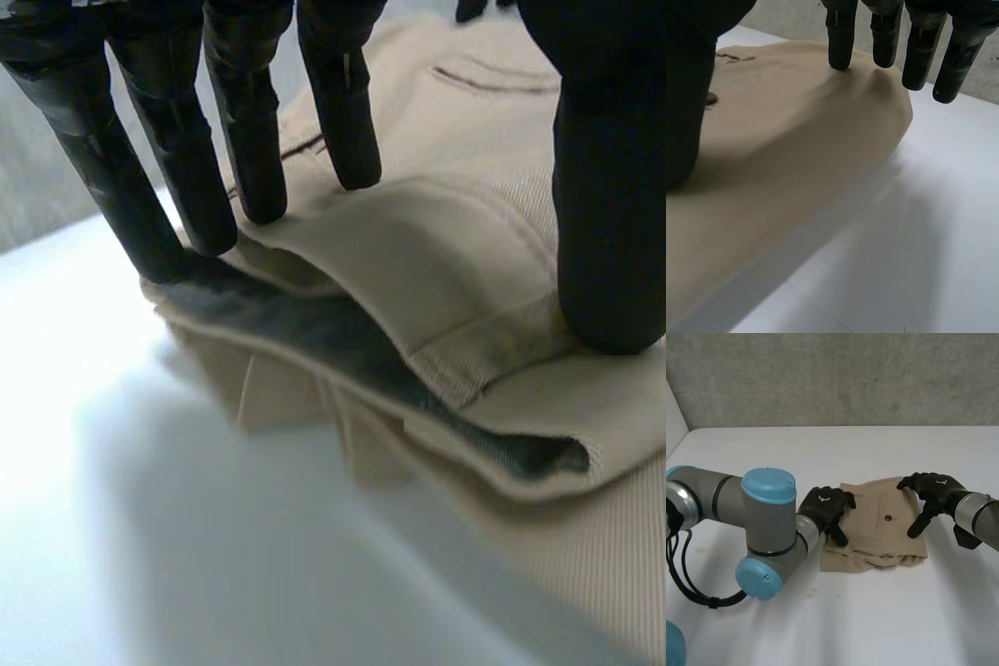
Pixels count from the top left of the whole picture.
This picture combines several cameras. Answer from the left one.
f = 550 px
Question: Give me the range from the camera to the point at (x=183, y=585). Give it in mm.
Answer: Approximately 268 mm.

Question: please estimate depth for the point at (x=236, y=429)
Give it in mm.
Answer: Approximately 333 mm.

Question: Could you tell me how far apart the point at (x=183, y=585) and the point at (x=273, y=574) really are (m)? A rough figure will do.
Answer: Approximately 0.05 m.

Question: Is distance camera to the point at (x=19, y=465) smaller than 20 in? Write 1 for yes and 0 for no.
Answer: 1

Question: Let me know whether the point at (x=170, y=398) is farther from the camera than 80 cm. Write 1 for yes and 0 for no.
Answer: 0

